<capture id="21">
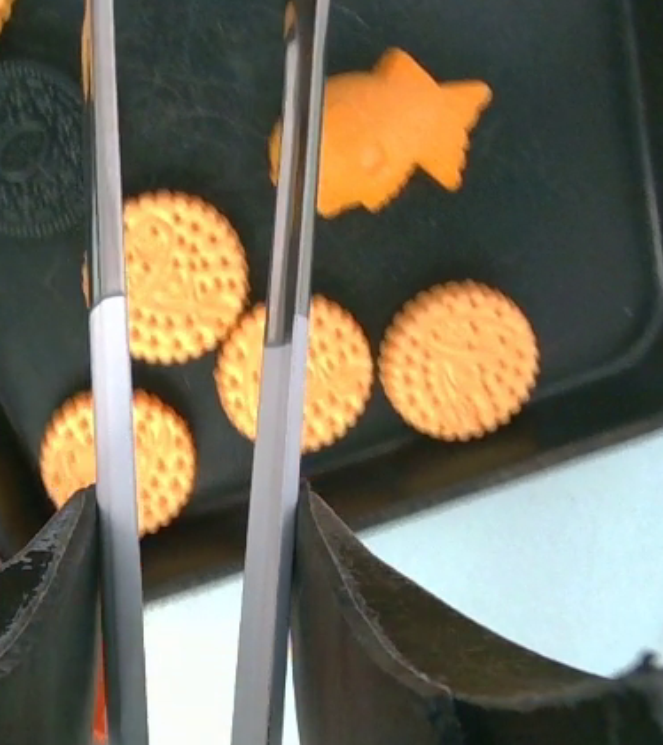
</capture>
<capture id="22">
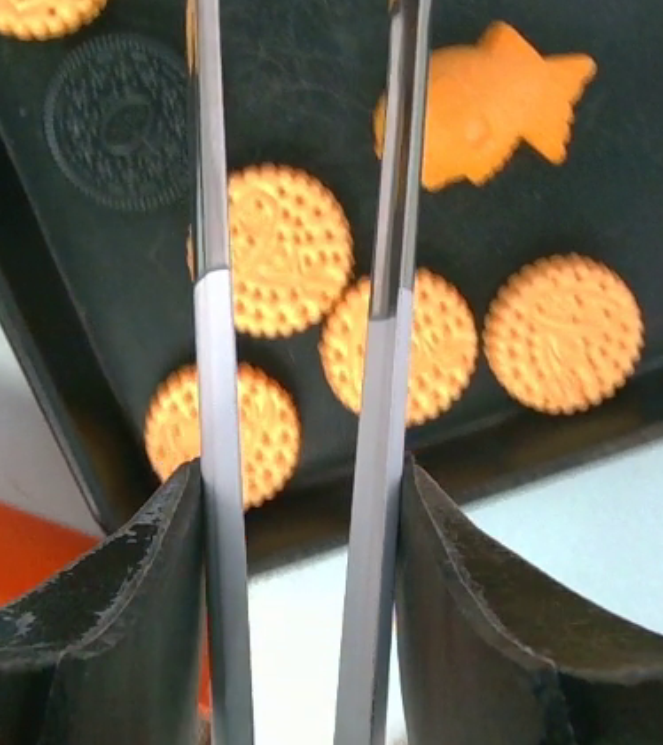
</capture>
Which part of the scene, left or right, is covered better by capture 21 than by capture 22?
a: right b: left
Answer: a
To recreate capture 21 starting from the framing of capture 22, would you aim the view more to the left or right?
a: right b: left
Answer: a
